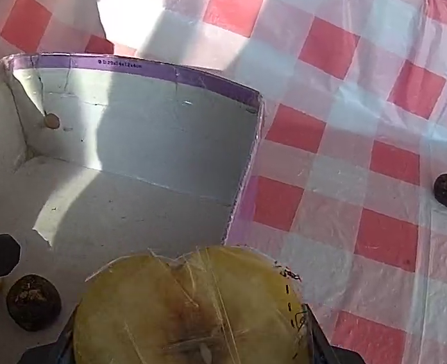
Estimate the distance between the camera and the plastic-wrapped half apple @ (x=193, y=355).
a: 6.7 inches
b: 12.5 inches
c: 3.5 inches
c: 3.5 inches
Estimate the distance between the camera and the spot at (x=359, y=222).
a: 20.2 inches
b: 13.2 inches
b: 13.2 inches
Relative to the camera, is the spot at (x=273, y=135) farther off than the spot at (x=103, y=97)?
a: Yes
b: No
a: Yes
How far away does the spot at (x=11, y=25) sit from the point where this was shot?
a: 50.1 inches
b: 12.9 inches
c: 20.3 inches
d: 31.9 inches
b: 12.9 inches
